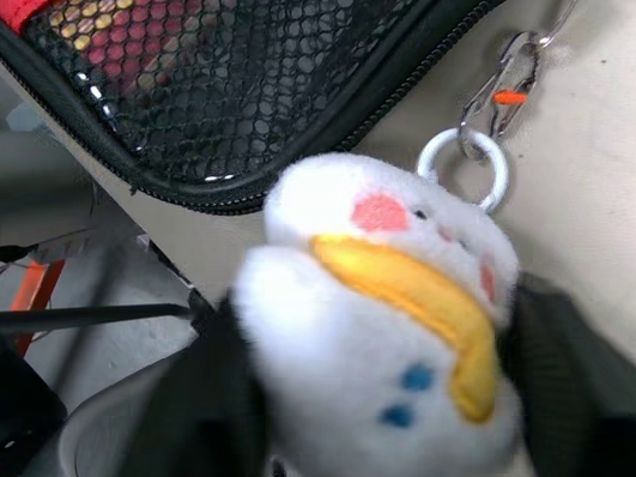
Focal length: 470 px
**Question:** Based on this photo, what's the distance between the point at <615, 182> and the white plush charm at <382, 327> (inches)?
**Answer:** 3.3 inches.

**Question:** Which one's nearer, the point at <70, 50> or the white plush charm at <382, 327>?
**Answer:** The white plush charm at <382, 327>.

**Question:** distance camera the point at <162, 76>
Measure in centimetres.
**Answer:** 11.1 centimetres.

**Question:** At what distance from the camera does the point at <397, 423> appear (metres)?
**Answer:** 0.066 metres.

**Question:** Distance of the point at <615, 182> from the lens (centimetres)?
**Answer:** 11.2 centimetres.

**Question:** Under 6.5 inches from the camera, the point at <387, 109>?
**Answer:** Yes.

